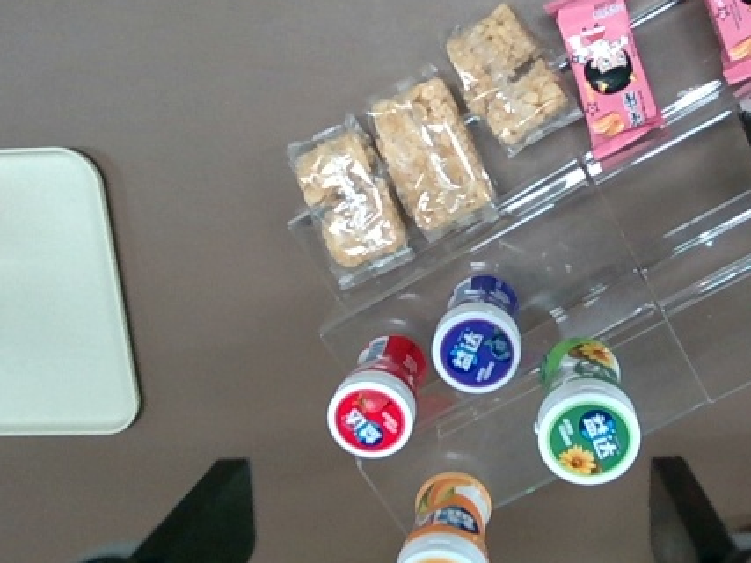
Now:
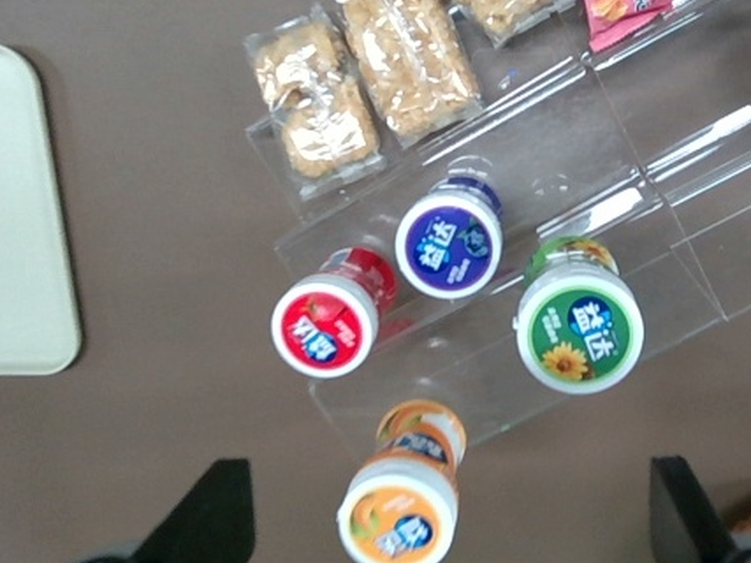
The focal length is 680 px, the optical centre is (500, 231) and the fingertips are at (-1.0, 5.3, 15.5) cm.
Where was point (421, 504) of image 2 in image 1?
out of view
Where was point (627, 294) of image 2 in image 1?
[626, 406]
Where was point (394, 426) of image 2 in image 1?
[432, 498]
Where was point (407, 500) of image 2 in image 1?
out of view
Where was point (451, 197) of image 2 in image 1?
[478, 312]
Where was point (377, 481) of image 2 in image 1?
[423, 555]
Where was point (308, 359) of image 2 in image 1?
[358, 443]
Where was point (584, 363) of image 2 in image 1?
[593, 461]
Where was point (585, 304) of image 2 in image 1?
[593, 416]
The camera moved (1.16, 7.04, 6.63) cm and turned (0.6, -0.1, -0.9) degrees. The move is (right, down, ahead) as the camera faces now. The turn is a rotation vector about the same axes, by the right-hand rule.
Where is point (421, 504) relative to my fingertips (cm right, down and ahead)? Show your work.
Same point in image 1: out of view, so can't triangulate
Depth ≈ 31.3 cm
Right of the camera = (x - centre x) · depth / focal length = (421 - 500) · 31.3 / 680 = -3.6 cm
Down from the camera = (y - centre y) · depth / focal length = (504 - 231) · 31.3 / 680 = 12.6 cm
Offset = (right, down, depth) - fingertips = (-3.6, 12.6, 31.3) - (-1.0, 5.3, 15.5) = (-2.6, 7.3, 15.8) cm
Between the fingers? no
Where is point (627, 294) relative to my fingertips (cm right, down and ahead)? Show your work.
Same point in image 1: (626, 406)
Lens distortion: small
With the camera's turn undone = (626, 406) rotated by (-0.6, 0.1, 0.9) degrees = (625, 416)
Disparity in y = 416 - 294 = 122 px
Pixels from centre = 416 - 231 = 185 px
Depth = (focal length · move down - pixels from centre · move ahead) / disparity = (680 · 7.04 - 185 · 6.63) / 122 = (4787.2 - 1226.55) / 122 = 3560.65 / 122 = 29.2 cm
Right of the camera = (x - centre x) · depth / focal length = (627 - 500) · 29.2 / 680 = 5.5 cm
Down from the camera = (y - centre y) · depth / focal length = (294 - 231) · 29.2 / 680 = 2.7 cm
Offset = (right, down, depth) - fingertips = (5.5, 2.7, 29.2) - (-1.0, 5.3, 15.5) = (6.5, -2.6, 13.7) cm
Between the fingers? no
